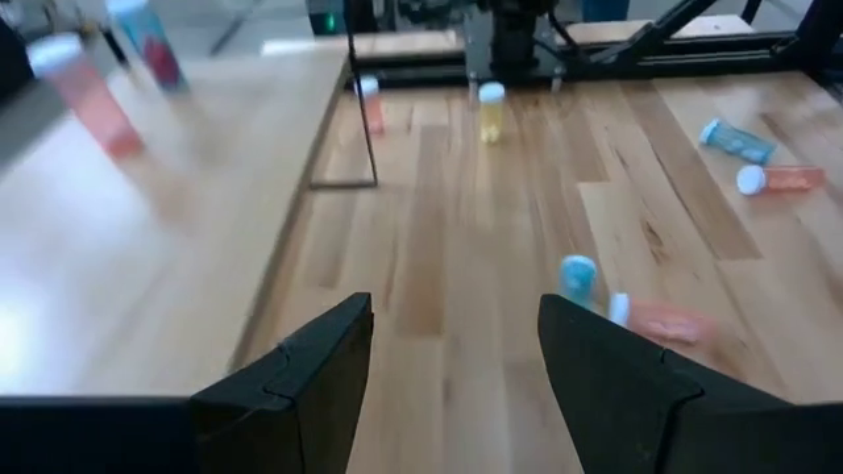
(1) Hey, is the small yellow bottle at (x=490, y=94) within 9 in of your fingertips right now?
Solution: Nope.
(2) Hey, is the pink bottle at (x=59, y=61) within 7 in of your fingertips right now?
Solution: Nope.
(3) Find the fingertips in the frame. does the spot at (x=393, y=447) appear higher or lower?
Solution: Lower.
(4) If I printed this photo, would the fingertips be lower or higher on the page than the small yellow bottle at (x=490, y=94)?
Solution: Lower.
